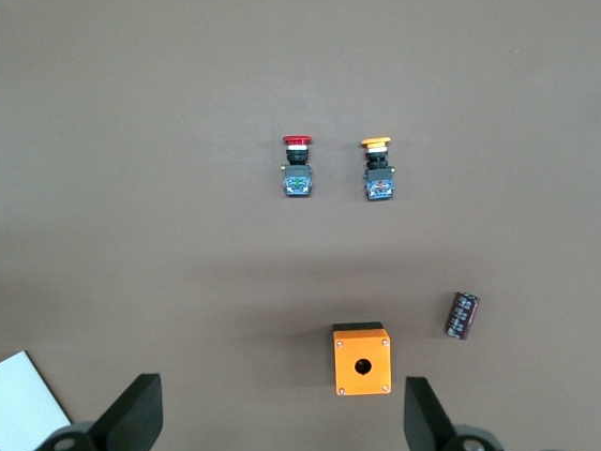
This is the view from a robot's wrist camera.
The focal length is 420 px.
1. Where along the depth axis is the orange box at pixel x=361, y=360, counting from the camera in inches? Answer in JSON.
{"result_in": 21.1}
2. Between the small dark cylinder at pixel x=462, y=315 and point x=58, y=326, how far is it in inches? Answer in JSON.
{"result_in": 22.7}
3. Between the orange box at pixel x=361, y=360 and point x=512, y=356, how far is it in inches? Answer in JSON.
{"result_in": 9.4}
4. How far back from the lens is the red-capped button at pixel x=298, y=169 in inches? Answer in JSON.
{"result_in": 21.4}
5. What's the distance between the red-capped button at pixel x=298, y=169 and point x=83, y=165 in inches? Answer in JSON.
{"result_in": 11.8}
